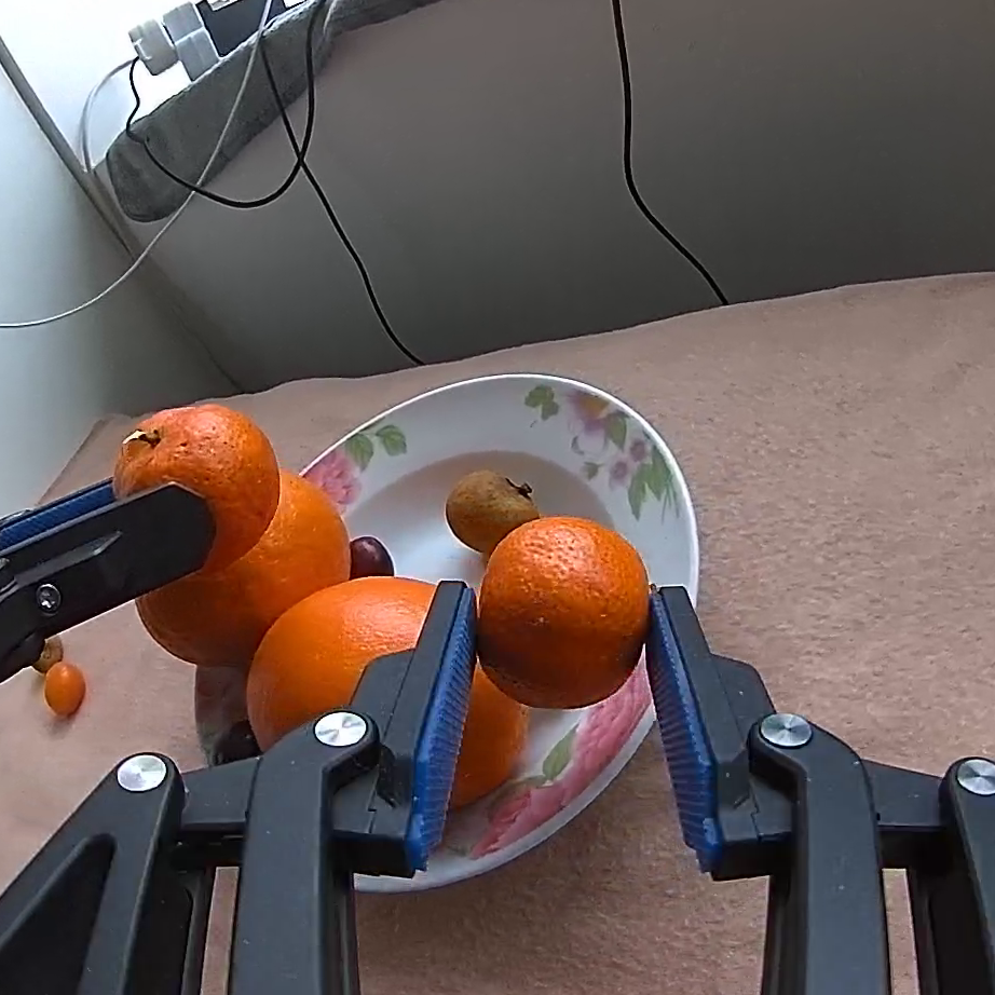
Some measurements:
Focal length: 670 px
[INFO] the small orange fruit seen at (563, 599) span across: 3.0 centimetres
[INFO] Euclidean distance the flowered plate seen at (588, 458) to the brown fruit seen at (486, 506): 3.6 centimetres
[INFO] distance from camera to the small orange fruit seen at (563, 599): 10.9 centimetres
